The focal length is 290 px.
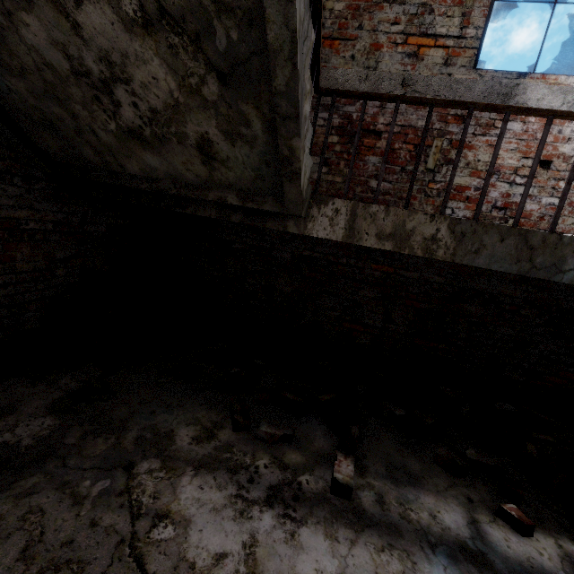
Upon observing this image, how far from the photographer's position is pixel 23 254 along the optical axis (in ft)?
8.43

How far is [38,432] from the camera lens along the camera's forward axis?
1.80 metres

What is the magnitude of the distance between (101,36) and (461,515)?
3341mm

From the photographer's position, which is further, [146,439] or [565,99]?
[565,99]

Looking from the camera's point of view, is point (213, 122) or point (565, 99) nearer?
point (213, 122)

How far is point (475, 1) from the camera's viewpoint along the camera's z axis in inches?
123

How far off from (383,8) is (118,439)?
498 centimetres

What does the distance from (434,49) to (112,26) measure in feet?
11.4

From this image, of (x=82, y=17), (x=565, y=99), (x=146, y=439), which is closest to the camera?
(x=82, y=17)

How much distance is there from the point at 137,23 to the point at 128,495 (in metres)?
2.35

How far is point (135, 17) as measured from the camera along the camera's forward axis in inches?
51.9

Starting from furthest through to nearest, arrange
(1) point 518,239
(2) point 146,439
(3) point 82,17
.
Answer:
(1) point 518,239 > (2) point 146,439 > (3) point 82,17

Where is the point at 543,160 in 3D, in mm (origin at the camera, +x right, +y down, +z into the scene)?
(2894, -1424, 3244)

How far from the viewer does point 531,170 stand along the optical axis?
203 cm

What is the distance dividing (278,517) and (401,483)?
0.89 m

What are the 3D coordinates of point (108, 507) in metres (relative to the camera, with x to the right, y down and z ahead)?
(-0.90, 1.11, 1.45)

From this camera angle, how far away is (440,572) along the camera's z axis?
4.67 ft

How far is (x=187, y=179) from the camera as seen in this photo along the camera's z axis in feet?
7.38

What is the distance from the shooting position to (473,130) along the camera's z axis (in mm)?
3336

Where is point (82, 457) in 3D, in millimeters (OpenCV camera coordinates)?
(-1205, 1005, 1688)

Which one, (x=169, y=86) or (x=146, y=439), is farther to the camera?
(x=146, y=439)

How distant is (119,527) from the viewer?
4.48 ft

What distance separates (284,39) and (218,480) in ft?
7.40
